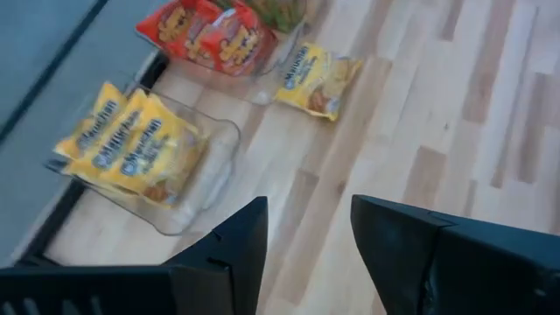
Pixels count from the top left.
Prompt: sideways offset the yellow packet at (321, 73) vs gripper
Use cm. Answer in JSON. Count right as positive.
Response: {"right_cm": 5.4}

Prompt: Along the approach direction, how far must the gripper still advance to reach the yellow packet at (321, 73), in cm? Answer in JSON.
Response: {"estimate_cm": 40.5}

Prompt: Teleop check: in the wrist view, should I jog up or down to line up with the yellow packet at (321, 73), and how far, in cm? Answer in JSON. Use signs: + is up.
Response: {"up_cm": 3.1}

